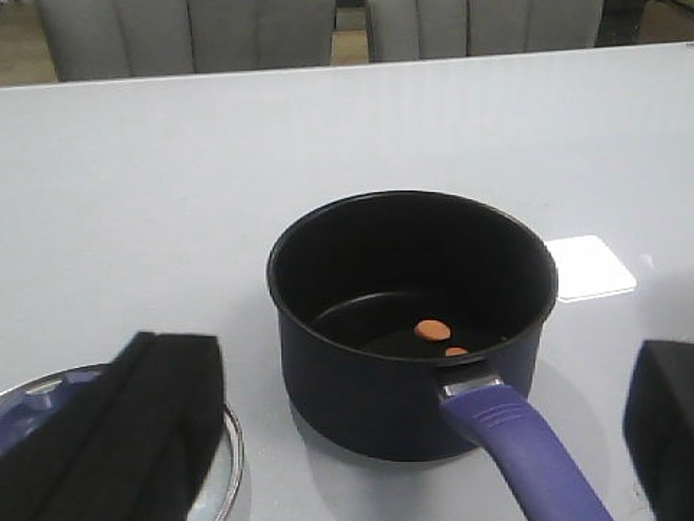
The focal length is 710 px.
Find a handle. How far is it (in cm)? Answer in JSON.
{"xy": [553, 498], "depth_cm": 27.2}
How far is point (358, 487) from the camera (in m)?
0.390
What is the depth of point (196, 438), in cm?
9.4
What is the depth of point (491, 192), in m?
0.672
